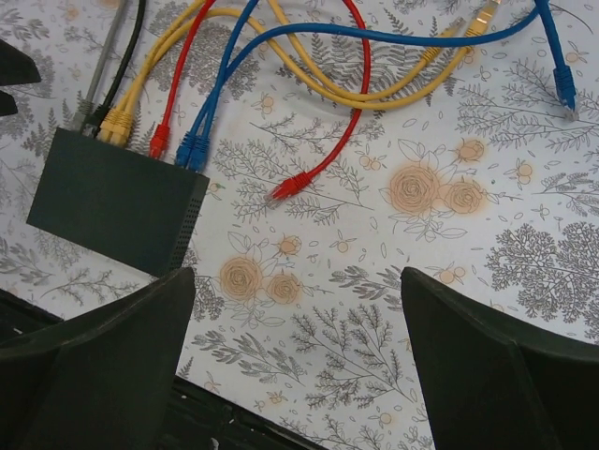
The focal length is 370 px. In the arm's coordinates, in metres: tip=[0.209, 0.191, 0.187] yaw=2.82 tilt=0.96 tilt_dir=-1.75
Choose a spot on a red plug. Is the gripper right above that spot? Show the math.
Red plug: pixel (159, 142)
Where the gripper would land: (338, 265)
Error right in the image ≈ -0.163 m
Error up in the image ≈ 0.112 m
Image right, in the arm's axes = (cos(yaw), sin(yaw)) = (cos(2.82), sin(2.82)) = (-0.949, 0.316)
Image up, in the arm's axes = (-sin(yaw), cos(yaw)) = (-0.316, -0.949)
Move = error right × image right + error up × image up = -0.163 × (-0.949, 0.316) + 0.112 × (-0.316, -0.949) = (0.119, -0.158) m
Target = tip + move = (0.209, 0.191) + (0.119, -0.158) = (0.328, 0.033) m
Length of the move = √(0.119² + (-0.158)²) = 0.198 m
Lined up (within 0.02 m)? 0.198 ≥ 0.02, so no
